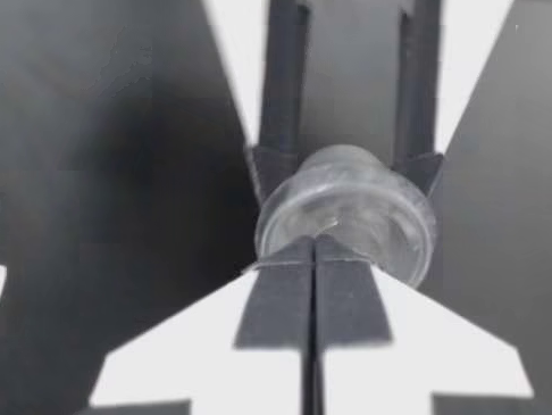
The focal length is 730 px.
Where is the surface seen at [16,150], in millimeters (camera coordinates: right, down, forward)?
(-79, -17, 225)

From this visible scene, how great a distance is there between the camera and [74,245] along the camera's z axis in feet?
0.707

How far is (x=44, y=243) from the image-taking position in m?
0.214

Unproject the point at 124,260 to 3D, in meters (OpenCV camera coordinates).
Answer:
(-0.045, 0.016, 0.217)

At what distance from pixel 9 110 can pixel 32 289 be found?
60 mm

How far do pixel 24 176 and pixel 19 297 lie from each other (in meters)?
0.038

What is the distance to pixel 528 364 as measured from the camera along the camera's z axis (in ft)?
0.745

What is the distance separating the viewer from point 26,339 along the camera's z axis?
0.200 metres

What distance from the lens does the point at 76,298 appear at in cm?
20.8

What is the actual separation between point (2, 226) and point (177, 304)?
5.5 centimetres

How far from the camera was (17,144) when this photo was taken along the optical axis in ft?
0.742

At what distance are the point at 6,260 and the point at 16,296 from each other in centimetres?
1.1

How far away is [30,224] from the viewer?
0.706 feet

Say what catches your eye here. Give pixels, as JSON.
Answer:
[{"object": "cup", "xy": [350, 208]}]

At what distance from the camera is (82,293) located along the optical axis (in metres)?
0.209
